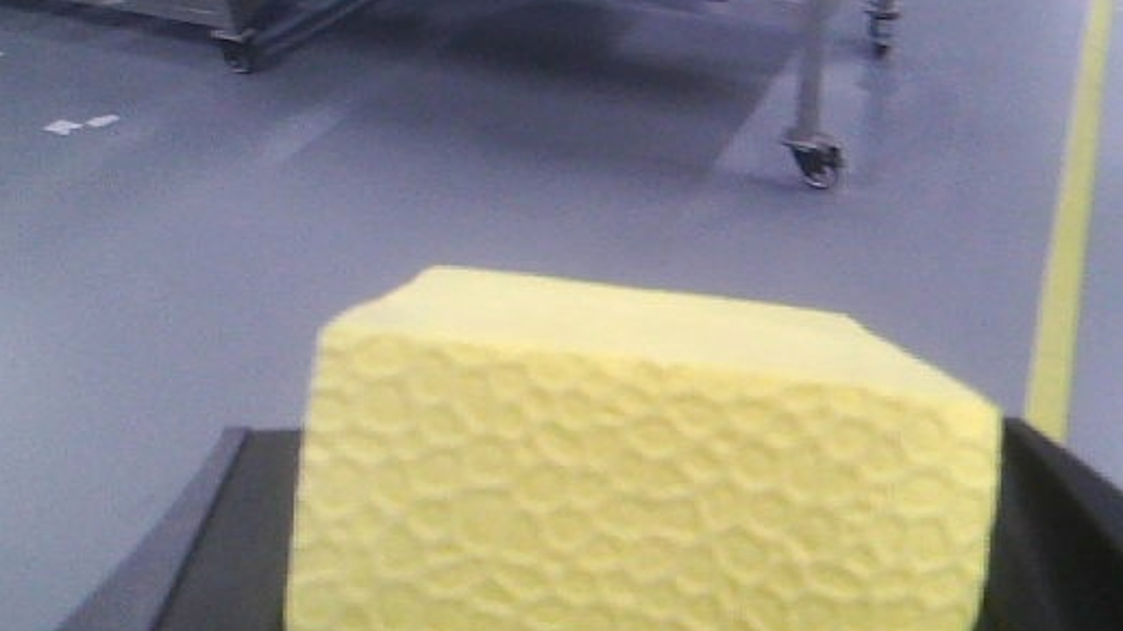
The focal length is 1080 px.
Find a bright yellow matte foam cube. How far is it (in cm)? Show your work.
Position in the image: (612, 523)
Edge pixels: (297, 515), (991, 515)
Apparent span = 991 - 297 = 694 px
Real span ≈ 5.4 cm
Distance from the camera = focal length · real span / apparent span = 1080 · 5.4 / 694 = 8.4 cm
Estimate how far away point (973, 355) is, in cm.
169.7
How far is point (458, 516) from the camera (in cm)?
8.2
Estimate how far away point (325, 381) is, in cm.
8.4
